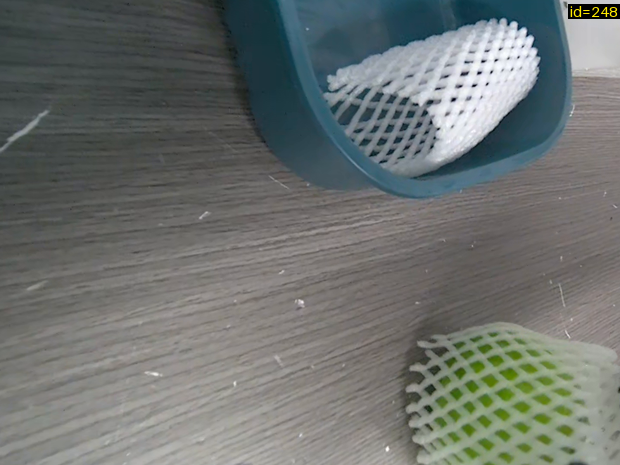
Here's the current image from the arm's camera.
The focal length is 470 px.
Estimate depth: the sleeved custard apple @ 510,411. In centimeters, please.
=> 19.7
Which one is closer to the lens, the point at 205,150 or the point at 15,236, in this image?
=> point at 15,236
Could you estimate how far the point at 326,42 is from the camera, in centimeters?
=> 22.5
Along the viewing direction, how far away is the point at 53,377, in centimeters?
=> 16.9
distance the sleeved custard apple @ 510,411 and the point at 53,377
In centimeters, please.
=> 17.3
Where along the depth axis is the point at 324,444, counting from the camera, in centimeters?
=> 21.2
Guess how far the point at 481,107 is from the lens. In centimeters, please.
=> 19.2
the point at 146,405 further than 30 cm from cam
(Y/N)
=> N
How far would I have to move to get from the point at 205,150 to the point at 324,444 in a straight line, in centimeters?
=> 12.8
